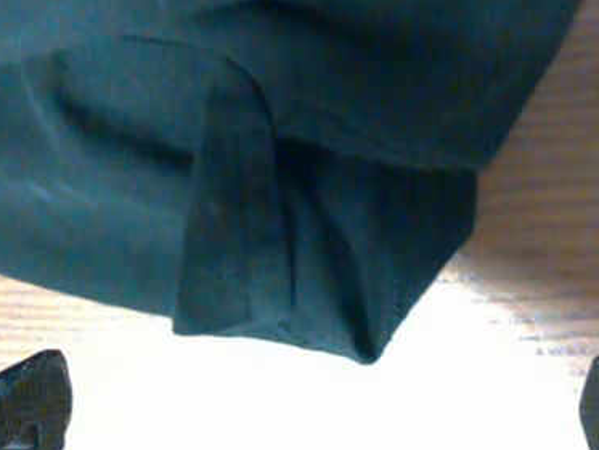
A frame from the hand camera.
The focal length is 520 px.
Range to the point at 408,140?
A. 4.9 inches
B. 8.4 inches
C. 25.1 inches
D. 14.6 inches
A
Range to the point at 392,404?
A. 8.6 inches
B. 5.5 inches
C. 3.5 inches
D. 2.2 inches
B
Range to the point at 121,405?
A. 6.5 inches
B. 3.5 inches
A
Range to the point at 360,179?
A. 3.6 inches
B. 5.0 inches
B
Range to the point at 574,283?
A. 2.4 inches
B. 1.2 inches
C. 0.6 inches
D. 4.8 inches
D
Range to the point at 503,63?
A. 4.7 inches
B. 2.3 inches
A
